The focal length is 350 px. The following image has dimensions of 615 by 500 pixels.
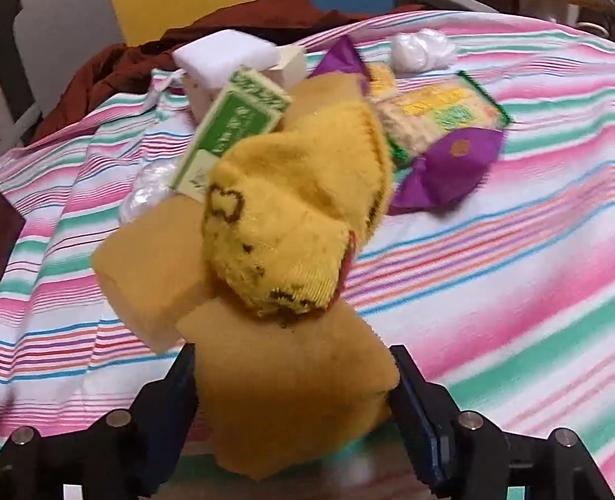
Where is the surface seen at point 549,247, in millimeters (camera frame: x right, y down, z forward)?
(124, -2, 147)

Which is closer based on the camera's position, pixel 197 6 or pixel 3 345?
pixel 3 345

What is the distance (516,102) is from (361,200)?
0.235 meters

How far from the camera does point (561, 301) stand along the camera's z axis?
126mm

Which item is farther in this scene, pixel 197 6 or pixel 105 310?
pixel 197 6

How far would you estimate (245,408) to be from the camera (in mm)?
92

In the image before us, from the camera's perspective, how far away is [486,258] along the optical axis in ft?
0.501

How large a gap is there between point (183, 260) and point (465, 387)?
0.406 feet

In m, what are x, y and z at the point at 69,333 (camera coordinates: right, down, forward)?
(-0.138, 0.048, 0.164)

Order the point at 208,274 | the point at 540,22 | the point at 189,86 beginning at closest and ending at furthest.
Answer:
1. the point at 208,274
2. the point at 189,86
3. the point at 540,22

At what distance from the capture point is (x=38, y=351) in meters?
0.159

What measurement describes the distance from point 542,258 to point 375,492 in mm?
131

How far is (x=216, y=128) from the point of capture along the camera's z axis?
0.153 meters

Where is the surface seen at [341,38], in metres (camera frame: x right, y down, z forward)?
(0.023, -0.134, 0.191)

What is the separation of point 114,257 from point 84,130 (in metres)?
0.329

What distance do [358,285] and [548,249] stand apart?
0.102m

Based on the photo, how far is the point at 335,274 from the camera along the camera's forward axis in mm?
101

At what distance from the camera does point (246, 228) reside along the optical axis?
0.307 feet

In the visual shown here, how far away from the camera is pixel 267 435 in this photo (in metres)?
0.094

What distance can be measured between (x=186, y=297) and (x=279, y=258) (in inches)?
2.17

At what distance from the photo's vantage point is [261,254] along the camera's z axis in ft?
0.308

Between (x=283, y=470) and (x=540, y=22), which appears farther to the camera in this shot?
(x=540, y=22)

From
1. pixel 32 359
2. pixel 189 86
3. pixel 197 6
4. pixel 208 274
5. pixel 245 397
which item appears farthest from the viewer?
pixel 197 6
